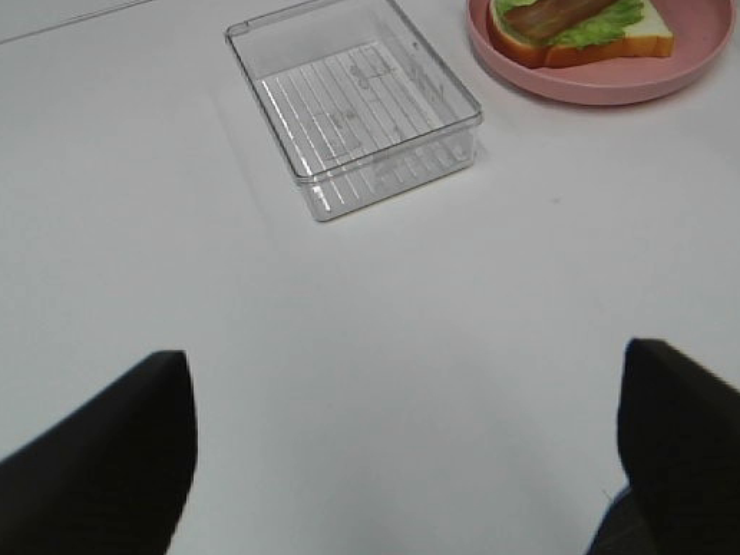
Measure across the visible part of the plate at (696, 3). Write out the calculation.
Real size: about 20.4 cm
Opposite edges: (468, 19), (734, 19)
Size in the image = 734 - 468 = 266 px
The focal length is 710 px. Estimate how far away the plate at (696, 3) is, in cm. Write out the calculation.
Depth = focal length * real size / size in the image = 710 * 20.4 / 266 = 54.5 cm
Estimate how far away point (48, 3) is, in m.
0.688
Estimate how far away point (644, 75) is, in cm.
54.5
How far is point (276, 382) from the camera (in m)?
0.401
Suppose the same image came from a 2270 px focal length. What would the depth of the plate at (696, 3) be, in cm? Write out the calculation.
Depth = focal length * real size / size in the image = 2270 * 20.4 / 266 = 174.1 cm
